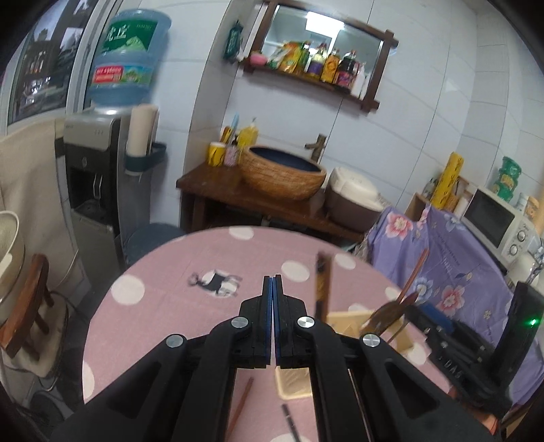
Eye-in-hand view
dist the holder at x=343, y=320 to point x=121, y=227?
A) 28.9 centimeters
B) 83.2 centimeters
C) 49.0 centimeters
Answer: B)
Depth reading at the holder at x=343, y=320?
A) 22.4 centimeters
B) 213.8 centimeters
C) 47.5 centimeters
D) 100.8 centimeters
Answer: A)
Taking depth into account, what's the distance between point x=139, y=306 and point x=380, y=198?
A) 242.1 centimeters
B) 113.1 centimeters
Answer: B)
Can you tell me which is farther away, point x=139, y=306 or point x=406, y=180?
A) point x=139, y=306
B) point x=406, y=180
Answer: B)
